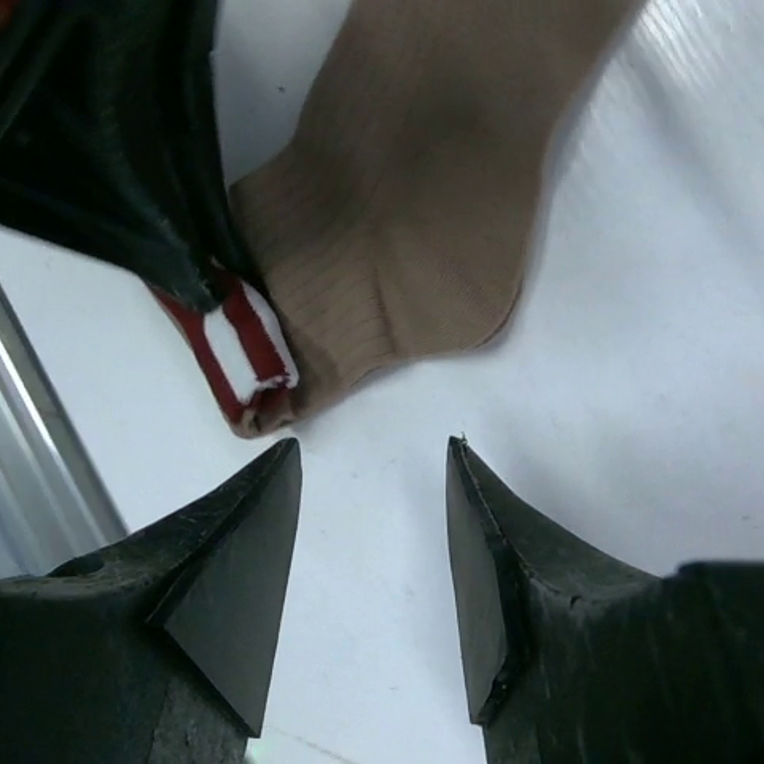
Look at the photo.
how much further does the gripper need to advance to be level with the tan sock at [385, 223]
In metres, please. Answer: 0.088 metres.
